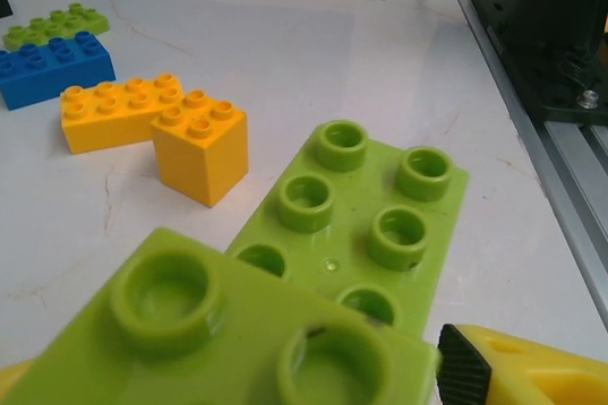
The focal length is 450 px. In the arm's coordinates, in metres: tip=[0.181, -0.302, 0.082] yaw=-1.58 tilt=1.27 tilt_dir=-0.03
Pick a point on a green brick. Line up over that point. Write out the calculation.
Green brick: at (221, 364)
Spot straight below the gripper: below the picture
Offset right in the picture ≈ -0.013 m
Offset up in the picture ≈ -0.018 m (measured in the arm's xy plane; from this camera angle, the point appears above the landing spot)
Picture right, in the arm's axes = (cos(yaw), sin(yaw)) = (cos(-1.58), sin(-1.58)) = (-0.009, -1.000)
Picture up, in the arm's axes = (-sin(yaw), cos(yaw)) = (1.000, -0.009)
Move = offset right * picture right + offset up * picture up = -0.013 * (-0.009, -1.000) + (-0.018) * (1.000, -0.009) = (-0.018, 0.013) m
Target = tip + move = (0.181, -0.302) + (-0.018, 0.013) = (0.163, -0.289) m
Distance to move = sqrt((-0.018)^2 + 0.013^2) = 0.022 m
Lined up before moving (within 0.02 m)? 0.022 >= 0.02, so no
